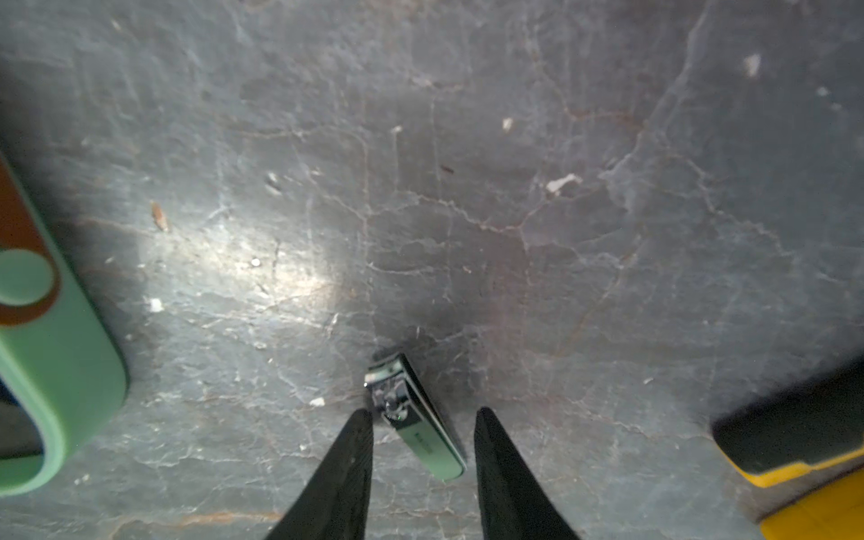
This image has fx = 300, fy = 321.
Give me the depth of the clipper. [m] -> about 0.094 m
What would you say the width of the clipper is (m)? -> about 0.013 m
